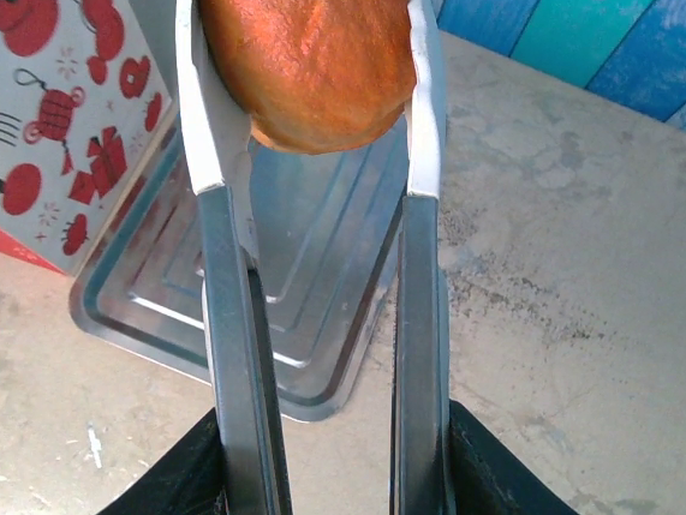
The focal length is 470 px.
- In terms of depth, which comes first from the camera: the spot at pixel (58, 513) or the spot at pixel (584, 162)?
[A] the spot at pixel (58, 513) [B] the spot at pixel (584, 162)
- [A] the spot at pixel (58, 513)
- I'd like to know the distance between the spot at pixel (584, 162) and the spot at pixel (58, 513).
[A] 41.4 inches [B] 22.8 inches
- [B] 22.8 inches
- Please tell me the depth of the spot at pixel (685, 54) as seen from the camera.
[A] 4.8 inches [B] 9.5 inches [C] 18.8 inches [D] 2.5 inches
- [C] 18.8 inches
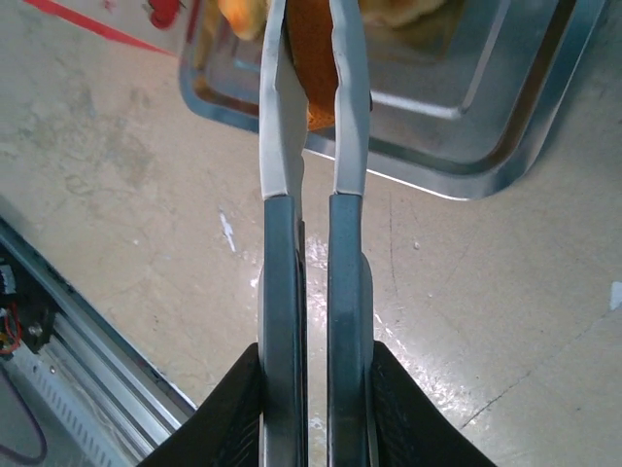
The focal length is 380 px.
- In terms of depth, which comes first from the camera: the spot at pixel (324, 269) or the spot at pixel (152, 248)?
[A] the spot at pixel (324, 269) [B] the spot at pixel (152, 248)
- [A] the spot at pixel (324, 269)
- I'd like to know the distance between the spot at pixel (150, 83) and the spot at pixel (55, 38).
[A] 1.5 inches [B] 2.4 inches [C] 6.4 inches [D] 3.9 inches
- [C] 6.4 inches
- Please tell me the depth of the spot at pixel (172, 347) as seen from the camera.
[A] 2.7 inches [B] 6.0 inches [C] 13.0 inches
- [C] 13.0 inches
